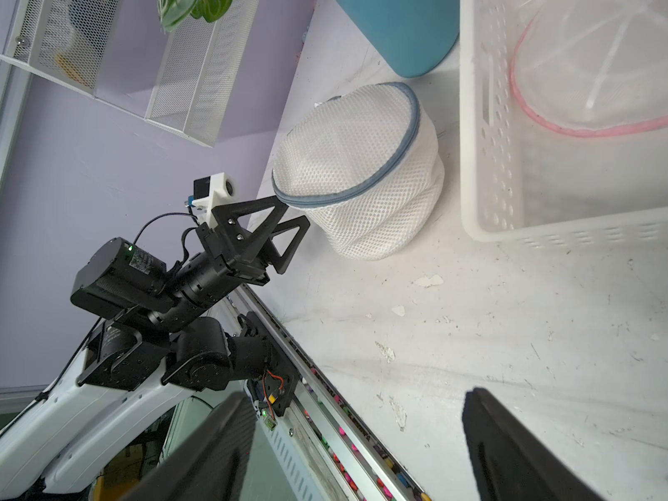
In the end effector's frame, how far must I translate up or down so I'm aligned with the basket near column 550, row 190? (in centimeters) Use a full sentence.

The up/down move of the end effector in its own frame that lines it up with the basket near column 550, row 190 is 2.1 centimeters up.

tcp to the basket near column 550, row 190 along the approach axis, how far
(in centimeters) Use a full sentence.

The gripper's remaining advance to be level with the basket near column 550, row 190 is 16.5 centimeters.

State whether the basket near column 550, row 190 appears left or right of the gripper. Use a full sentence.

To reach the basket near column 550, row 190, the hand has to go right.

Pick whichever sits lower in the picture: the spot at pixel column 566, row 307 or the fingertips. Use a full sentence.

In the picture, the fingertips appear lower than the spot at pixel column 566, row 307.

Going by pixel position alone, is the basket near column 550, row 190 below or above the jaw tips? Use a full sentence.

The basket near column 550, row 190 appears above the jaw tips in the picture.

